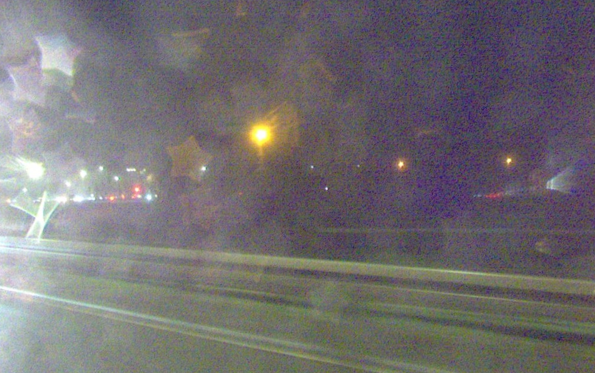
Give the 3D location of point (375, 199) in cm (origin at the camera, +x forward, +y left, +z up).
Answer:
(1081, -131, -21)

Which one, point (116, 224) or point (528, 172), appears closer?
point (528, 172)

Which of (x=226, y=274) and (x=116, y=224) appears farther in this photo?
(x=116, y=224)

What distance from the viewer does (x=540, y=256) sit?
885cm

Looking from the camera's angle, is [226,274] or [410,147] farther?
[410,147]

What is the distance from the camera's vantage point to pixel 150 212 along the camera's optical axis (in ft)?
41.7

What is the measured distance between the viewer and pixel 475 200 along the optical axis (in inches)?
383

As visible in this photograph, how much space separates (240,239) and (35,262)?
4.05 metres

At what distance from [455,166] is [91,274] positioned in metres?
6.64

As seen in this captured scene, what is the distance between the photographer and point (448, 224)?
31.9 ft

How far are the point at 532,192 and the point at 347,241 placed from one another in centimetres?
309

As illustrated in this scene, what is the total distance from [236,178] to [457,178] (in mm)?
4271

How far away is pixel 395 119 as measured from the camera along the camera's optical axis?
11.8 metres

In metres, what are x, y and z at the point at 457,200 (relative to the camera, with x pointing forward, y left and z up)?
(9.76, -2.41, -0.21)

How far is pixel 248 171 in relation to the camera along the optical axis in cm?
1233

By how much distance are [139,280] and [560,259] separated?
241 inches

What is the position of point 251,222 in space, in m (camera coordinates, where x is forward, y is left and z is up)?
(12.29, 0.92, -0.69)

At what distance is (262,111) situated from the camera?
38.8ft

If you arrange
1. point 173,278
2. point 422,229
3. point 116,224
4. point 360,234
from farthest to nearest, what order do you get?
point 116,224 > point 360,234 > point 422,229 > point 173,278

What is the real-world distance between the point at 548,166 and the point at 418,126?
304 cm

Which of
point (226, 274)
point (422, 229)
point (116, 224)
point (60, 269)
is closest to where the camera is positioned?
point (226, 274)

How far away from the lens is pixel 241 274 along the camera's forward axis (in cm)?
708

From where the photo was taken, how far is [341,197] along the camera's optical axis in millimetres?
10982
